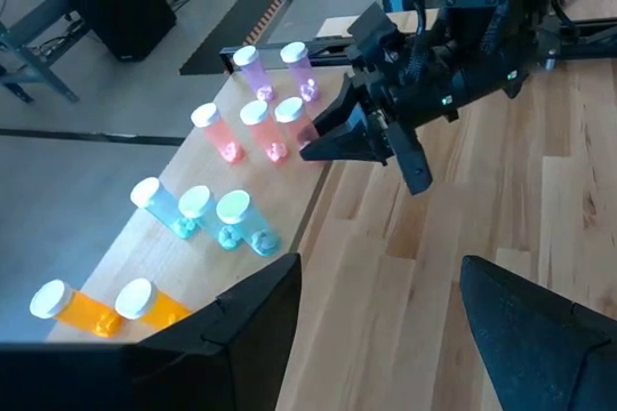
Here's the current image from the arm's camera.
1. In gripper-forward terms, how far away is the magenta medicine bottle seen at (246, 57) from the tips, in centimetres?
Around 33.5 centimetres to go.
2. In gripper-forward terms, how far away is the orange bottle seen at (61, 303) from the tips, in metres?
About 0.123 metres along the axis.
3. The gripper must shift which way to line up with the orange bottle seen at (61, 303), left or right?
Going by the photo, left.
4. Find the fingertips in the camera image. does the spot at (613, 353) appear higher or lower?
In the camera image, the spot at (613, 353) appears lower than the fingertips.
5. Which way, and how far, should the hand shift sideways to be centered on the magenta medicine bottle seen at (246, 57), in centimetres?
12.9 centimetres left, more or less.
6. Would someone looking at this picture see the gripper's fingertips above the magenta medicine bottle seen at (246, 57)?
No.
